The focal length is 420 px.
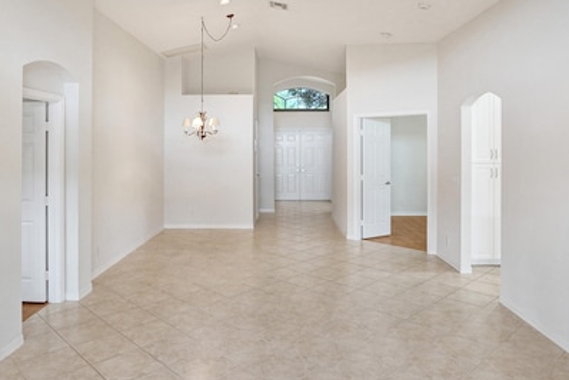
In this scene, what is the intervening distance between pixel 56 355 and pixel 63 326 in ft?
1.83

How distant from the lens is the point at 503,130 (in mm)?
4180

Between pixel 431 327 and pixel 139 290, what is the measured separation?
3.02 metres

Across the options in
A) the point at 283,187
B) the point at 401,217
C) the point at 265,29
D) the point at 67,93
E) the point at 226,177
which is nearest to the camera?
the point at 67,93

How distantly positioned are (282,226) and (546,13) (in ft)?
20.4

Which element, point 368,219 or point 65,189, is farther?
point 368,219

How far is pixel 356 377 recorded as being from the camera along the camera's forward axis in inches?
117

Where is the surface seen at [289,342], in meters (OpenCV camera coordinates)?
(0.04, 1.22, 3.50)

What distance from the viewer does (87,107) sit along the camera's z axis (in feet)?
13.8

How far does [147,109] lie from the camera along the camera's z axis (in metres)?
6.90

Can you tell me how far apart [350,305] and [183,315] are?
165 centimetres

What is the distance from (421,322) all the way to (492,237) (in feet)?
7.89

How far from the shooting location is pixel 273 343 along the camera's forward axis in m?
3.46

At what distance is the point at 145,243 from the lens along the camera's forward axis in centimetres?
687

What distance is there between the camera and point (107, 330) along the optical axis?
12.0ft

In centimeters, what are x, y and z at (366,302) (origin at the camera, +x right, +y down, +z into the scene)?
(84, 114, 442)

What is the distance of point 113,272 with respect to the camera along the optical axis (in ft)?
17.5

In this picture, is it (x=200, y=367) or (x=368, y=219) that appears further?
(x=368, y=219)

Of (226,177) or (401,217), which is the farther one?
(401,217)

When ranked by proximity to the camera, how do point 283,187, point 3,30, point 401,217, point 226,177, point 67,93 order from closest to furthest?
point 3,30 → point 67,93 → point 226,177 → point 401,217 → point 283,187

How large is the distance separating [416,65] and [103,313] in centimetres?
528

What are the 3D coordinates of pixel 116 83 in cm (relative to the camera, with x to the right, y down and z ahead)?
(-230, -146, 553)

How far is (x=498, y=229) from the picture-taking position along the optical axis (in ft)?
18.5
